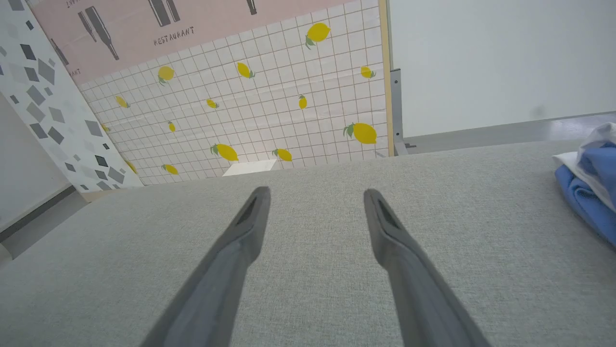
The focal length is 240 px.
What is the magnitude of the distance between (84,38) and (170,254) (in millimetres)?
1100

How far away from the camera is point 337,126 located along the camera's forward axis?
89.4cm

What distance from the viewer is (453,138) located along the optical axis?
3.329 ft

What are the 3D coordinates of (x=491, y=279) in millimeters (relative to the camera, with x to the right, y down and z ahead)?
(141, 82, 177)

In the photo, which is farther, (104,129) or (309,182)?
(104,129)

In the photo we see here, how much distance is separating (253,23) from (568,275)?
2.939 feet

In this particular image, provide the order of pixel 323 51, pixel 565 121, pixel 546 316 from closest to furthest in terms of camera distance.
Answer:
1. pixel 546 316
2. pixel 323 51
3. pixel 565 121

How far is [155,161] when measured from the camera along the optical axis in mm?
1165

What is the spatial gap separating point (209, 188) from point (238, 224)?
0.39 meters

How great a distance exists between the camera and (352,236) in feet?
0.82

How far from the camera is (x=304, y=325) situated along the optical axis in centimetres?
18.6

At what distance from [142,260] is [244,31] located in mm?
753

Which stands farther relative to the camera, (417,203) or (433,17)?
(433,17)

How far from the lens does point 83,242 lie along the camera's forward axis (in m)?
0.38

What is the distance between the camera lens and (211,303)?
0.06m

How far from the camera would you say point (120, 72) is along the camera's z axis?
0.93 meters

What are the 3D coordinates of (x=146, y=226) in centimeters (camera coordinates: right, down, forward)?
(-25.5, 8.4, 37.0)

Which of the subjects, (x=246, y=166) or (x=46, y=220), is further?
(x=46, y=220)

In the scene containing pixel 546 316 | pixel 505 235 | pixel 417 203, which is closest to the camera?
pixel 546 316

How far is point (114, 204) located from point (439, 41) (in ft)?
3.58

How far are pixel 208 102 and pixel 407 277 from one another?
101.7 centimetres

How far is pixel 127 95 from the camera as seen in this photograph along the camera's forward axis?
98.3cm

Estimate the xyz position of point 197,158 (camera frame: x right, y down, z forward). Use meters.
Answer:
(-0.518, -0.066, 1.109)
